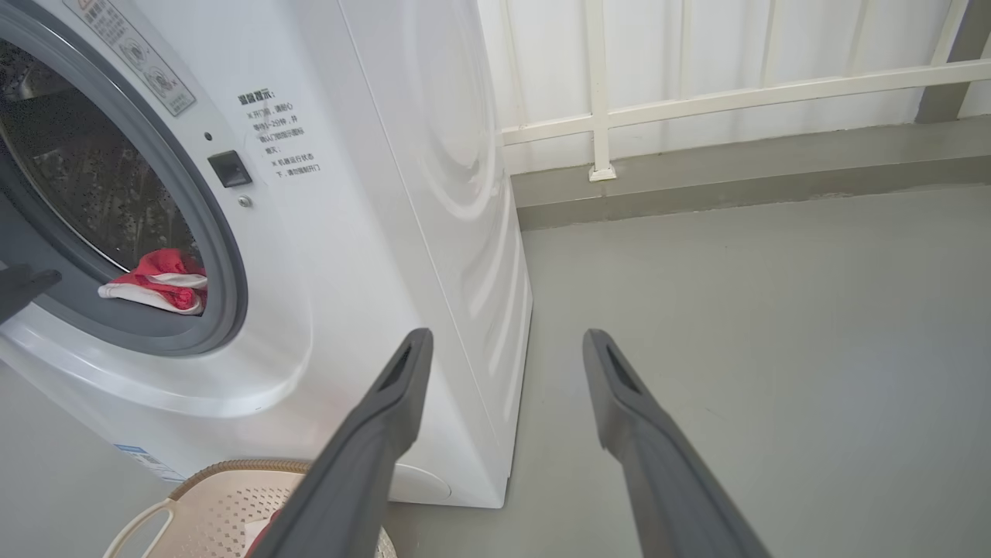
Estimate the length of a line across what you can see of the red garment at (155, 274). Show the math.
Physical span ≈ 6.5 cm
Endpoints: (150, 304), (161, 248)
Apparent span = √((161 - 150)² + (304 - 248)²) = 57 px
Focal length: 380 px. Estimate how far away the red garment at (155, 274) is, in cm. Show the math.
Depth = focal length · physical span / apparent span = 380 · 6.5 / 57 = 43.3 cm
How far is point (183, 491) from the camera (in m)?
0.442
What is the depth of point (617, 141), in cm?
104.2
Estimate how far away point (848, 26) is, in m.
0.776
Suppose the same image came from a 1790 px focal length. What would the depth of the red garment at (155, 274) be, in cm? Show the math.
Depth = focal length · physical span / apparent span = 1790 · 6.5 / 57 = 204.1 cm
